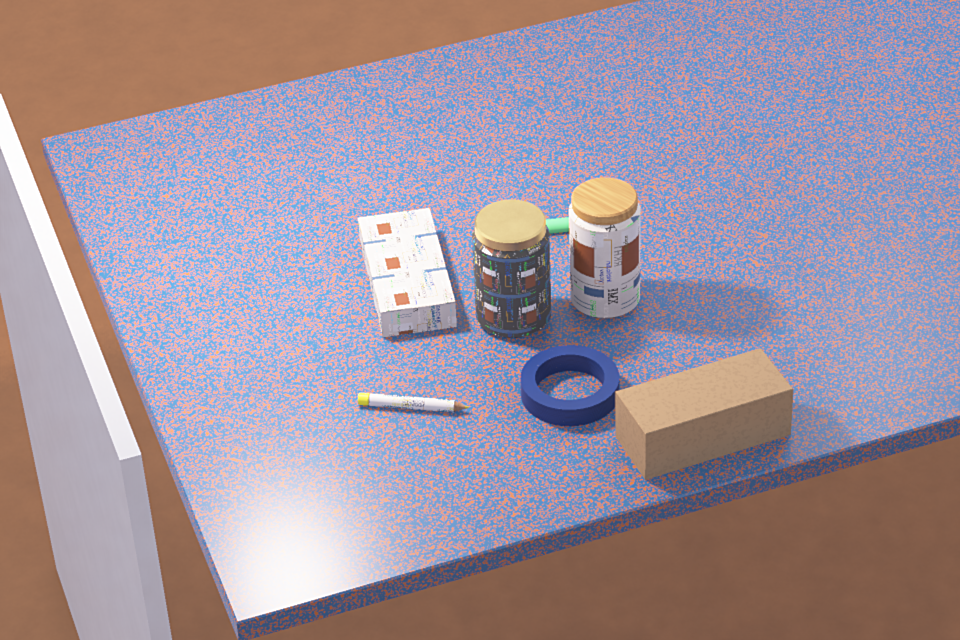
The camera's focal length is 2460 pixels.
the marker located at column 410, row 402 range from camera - 8.8 feet
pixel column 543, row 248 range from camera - 8.9 feet
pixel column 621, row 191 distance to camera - 8.9 feet
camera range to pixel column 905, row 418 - 8.7 feet
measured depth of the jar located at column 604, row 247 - 8.9 feet
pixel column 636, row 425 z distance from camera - 8.4 feet
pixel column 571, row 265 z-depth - 9.1 feet
